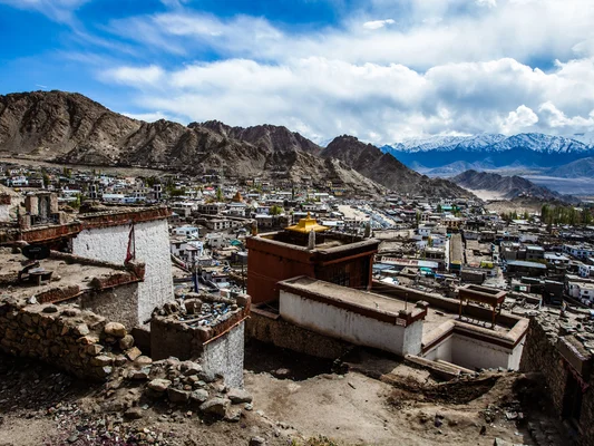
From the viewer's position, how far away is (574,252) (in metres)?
68.5

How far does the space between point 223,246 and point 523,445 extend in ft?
176

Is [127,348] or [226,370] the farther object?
[226,370]

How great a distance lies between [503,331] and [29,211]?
1423 cm

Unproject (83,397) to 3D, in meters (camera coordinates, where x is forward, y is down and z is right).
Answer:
(5.18, 2.12, -2.60)

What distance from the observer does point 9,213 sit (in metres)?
16.5

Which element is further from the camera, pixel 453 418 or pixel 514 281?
pixel 514 281

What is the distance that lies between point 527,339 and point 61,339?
27.7 ft

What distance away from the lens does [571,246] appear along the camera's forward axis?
69.9 metres

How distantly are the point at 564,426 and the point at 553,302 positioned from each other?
4518 centimetres

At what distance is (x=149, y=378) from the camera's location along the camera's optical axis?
525 centimetres

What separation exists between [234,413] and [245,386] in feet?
15.3

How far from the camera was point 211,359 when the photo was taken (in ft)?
22.3

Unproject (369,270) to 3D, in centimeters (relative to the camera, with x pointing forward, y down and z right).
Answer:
(1541, 171, 261)

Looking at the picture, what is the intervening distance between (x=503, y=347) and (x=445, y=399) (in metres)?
4.09

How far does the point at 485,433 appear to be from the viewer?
259 inches

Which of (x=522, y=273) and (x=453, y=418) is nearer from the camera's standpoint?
(x=453, y=418)

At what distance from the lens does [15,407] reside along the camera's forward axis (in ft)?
16.7

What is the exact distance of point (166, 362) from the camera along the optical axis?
5536mm

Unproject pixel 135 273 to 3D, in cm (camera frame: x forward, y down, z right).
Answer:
(824, 98, -312)

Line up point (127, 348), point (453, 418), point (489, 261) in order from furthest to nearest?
point (489, 261) > point (453, 418) > point (127, 348)

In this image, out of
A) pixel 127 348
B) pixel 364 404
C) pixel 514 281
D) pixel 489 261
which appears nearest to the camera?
pixel 127 348

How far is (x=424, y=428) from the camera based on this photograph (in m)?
7.02
